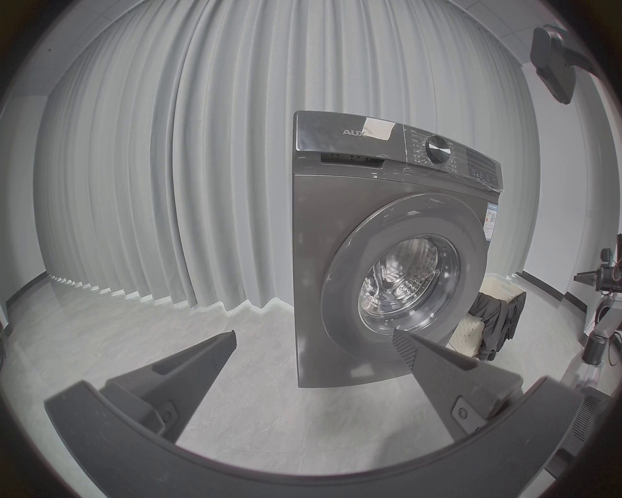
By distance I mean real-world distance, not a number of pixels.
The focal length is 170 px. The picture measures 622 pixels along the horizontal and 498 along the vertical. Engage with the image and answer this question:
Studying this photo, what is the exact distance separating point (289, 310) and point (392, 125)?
3.278 feet

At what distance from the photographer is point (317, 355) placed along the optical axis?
1.474ft

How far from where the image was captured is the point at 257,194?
79.4 cm

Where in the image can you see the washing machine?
[388, 254]

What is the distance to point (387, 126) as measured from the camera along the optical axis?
26.5cm

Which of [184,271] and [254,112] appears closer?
[254,112]

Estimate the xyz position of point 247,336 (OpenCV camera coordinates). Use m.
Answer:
(-0.323, 0.452, 0.777)

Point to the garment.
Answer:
(496, 318)

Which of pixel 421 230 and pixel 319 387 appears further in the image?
pixel 319 387

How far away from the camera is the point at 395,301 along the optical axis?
528 mm

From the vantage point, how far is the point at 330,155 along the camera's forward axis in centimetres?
27.6

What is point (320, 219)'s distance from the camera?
1.054ft

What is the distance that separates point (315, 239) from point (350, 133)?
212mm

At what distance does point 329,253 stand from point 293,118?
27.3 cm

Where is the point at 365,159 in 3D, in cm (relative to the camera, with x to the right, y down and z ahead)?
(10.2, -16.5, 28.1)

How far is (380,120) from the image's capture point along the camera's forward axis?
263mm

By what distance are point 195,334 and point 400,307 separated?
0.987 metres

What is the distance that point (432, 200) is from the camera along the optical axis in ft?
0.936

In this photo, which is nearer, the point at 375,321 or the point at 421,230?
the point at 421,230
